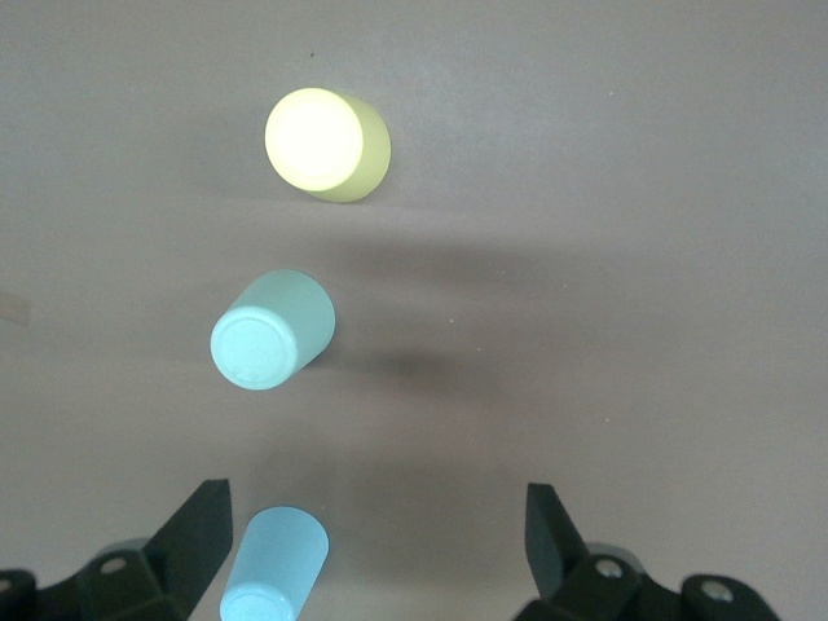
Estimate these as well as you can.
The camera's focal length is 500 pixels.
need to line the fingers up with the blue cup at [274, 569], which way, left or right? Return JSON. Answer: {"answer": "left"}
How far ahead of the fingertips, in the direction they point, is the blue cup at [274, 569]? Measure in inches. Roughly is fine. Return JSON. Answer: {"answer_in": 8}
